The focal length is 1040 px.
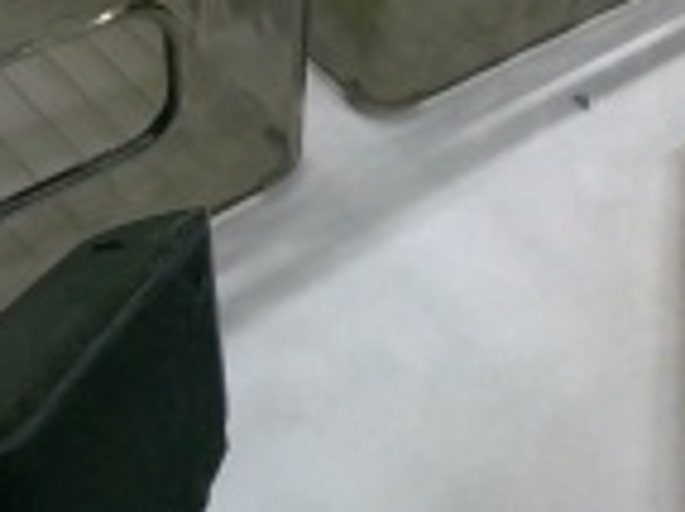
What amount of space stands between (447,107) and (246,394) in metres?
0.091

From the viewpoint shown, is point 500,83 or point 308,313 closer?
point 308,313

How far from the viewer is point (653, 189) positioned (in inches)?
9.32

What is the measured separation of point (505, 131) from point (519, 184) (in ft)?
0.056

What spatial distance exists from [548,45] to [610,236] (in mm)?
66

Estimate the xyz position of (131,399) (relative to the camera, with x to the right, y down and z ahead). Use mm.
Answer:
(-15, 11, 84)

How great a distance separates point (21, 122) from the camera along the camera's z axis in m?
0.232

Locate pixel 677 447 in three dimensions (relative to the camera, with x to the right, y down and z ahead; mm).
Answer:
(64, 37, 193)

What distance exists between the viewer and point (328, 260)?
0.218 metres

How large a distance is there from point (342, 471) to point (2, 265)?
0.068 meters

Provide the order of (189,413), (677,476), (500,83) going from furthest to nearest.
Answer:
1. (500,83)
2. (677,476)
3. (189,413)

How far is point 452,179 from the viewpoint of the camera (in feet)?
0.771

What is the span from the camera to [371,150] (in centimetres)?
23.9

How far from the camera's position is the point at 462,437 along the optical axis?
193mm

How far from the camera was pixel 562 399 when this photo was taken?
19.9cm

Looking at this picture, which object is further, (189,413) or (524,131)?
(524,131)

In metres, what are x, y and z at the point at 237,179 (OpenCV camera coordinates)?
(-0.021, -0.016, 0.219)

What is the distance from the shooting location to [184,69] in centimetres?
18.6

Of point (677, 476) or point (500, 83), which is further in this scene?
point (500, 83)

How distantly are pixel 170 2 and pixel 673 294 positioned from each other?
0.118 m

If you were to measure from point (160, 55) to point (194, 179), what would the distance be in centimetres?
3.3

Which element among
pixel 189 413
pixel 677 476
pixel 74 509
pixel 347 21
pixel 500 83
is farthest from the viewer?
pixel 500 83

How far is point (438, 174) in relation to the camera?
0.236 m
